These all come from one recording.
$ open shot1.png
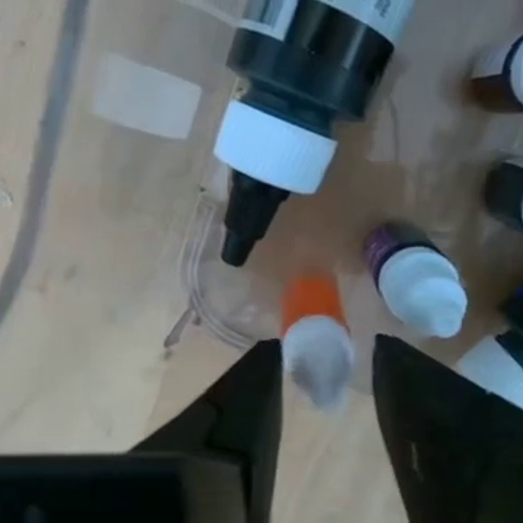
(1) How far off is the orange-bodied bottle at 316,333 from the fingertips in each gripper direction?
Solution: 2 millimetres to the left, 3 millimetres up and 1 millimetre forward from the fingertips.
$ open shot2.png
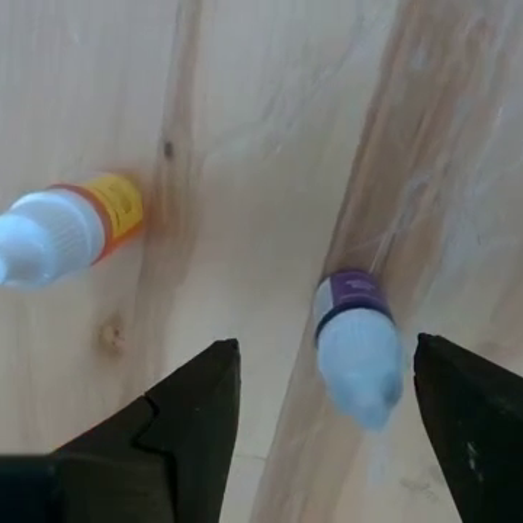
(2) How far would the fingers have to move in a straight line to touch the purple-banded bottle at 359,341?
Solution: Something like 11 millimetres.
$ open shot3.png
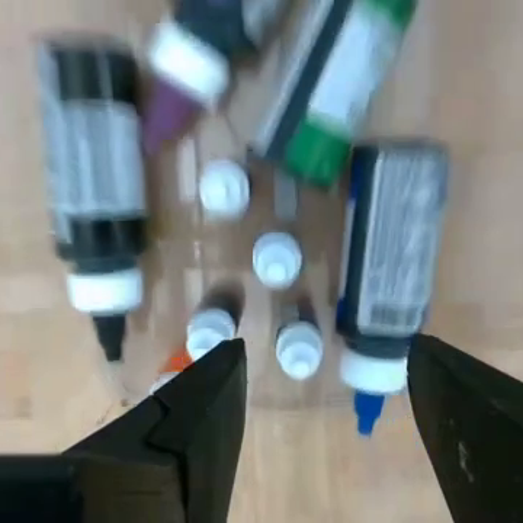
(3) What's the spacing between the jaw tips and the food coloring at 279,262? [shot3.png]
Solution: Roughly 70 millimetres.
